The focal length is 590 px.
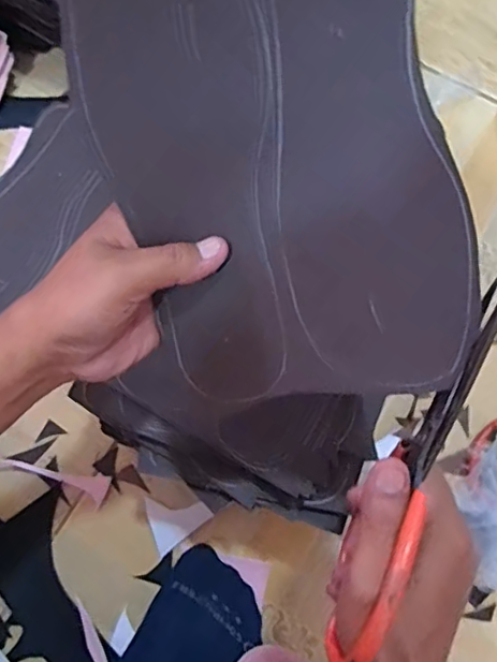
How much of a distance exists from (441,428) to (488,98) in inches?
18.68

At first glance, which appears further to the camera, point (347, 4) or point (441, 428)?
point (441, 428)

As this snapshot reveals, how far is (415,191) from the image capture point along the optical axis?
11.68 inches

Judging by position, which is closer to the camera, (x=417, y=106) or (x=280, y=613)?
(x=417, y=106)

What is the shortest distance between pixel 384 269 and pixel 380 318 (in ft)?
0.082

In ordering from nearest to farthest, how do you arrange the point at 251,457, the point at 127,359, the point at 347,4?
the point at 347,4
the point at 127,359
the point at 251,457

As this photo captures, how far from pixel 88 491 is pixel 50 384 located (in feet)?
0.815

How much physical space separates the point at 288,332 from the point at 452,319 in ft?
0.274

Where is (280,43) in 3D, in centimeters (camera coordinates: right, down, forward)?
(1.6, -14.0, 28.3)

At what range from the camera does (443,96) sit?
62.3 centimetres

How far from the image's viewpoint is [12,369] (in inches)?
11.97

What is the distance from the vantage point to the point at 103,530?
0.541m

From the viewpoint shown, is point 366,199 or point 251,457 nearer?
point 366,199

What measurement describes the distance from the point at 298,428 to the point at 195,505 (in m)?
0.163

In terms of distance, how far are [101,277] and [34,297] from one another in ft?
0.137

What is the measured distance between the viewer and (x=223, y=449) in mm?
414

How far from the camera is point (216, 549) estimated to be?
52.7 centimetres

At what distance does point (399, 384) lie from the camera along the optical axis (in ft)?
1.003

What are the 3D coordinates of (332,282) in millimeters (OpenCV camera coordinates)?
(44, -26, 315)

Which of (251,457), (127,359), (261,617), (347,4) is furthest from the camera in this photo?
(261,617)

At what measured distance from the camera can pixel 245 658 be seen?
474 mm

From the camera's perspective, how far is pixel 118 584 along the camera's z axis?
52.9 cm

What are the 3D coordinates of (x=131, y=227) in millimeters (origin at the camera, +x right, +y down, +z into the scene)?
(-62, -55, 310)
